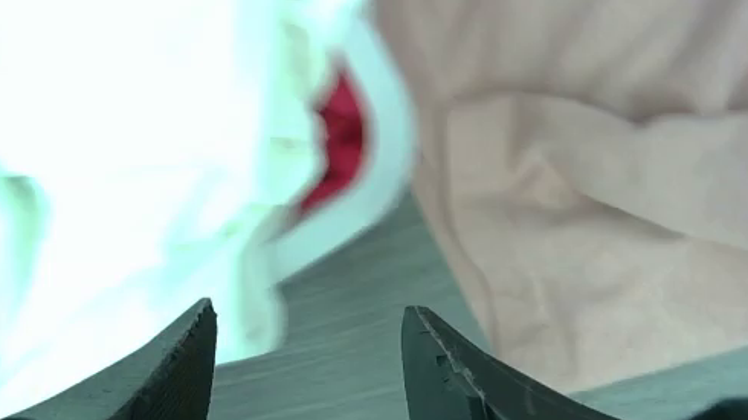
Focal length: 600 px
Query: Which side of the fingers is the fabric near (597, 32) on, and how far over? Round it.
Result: Right: 12 cm.
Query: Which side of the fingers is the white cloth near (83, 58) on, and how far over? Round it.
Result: Left: 9 cm.
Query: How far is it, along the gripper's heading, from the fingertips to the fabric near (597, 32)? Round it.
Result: Around 15 cm.
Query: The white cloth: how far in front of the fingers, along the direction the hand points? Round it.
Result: Around 11 cm.
